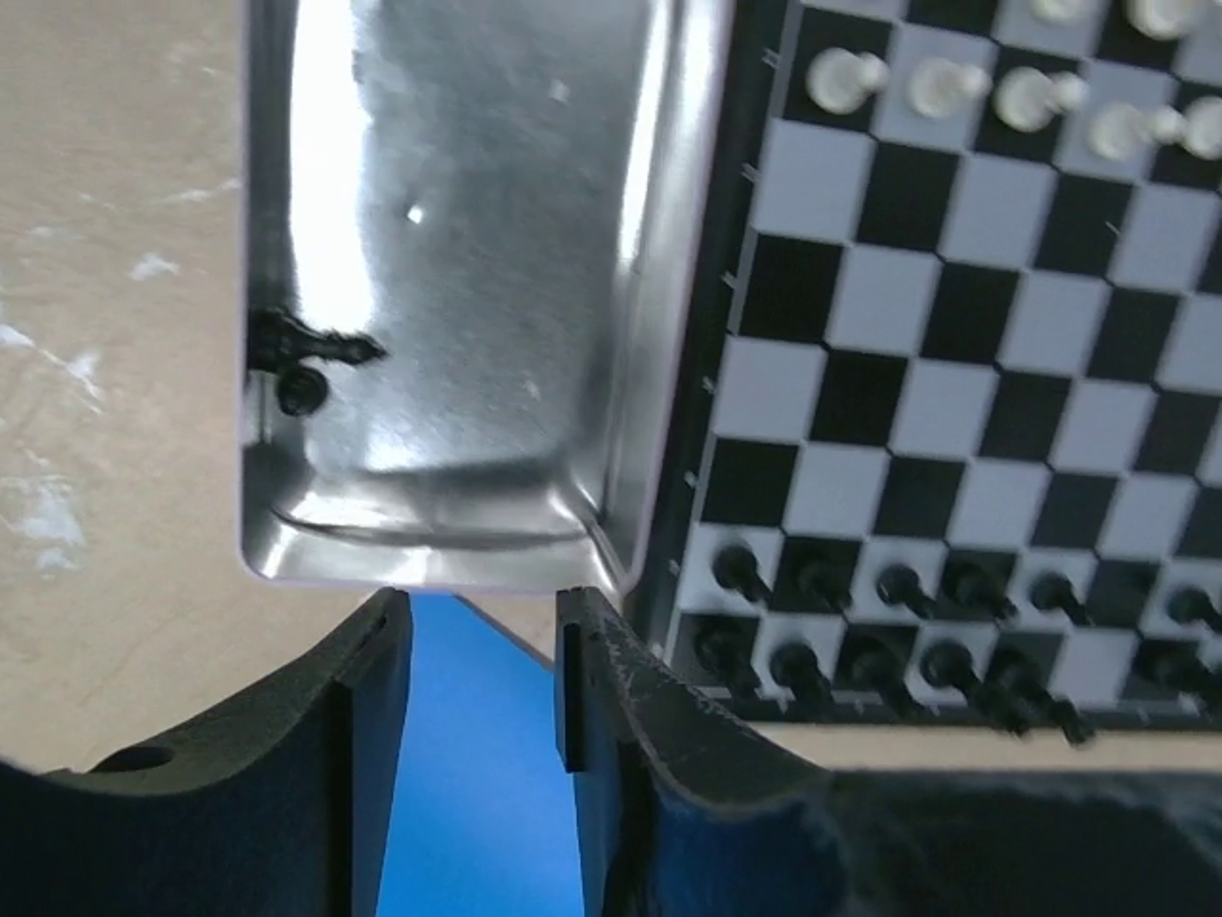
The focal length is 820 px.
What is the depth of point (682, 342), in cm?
26.1
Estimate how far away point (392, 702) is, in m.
0.13
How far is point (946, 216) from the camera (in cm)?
25.6
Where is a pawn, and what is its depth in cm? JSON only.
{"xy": [949, 85], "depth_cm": 24.2}
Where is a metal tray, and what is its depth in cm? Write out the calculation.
Position in the image: (482, 132)
Opposite edges: (249, 287), (688, 296)
Size in the image = sqrt((688 - 249)^2 + (296 - 287)^2) = 439 px
True size ≈ 13.5 cm
Depth = focal length * true size / size in the image = 820 * 13.5 / 439 = 25.2 cm
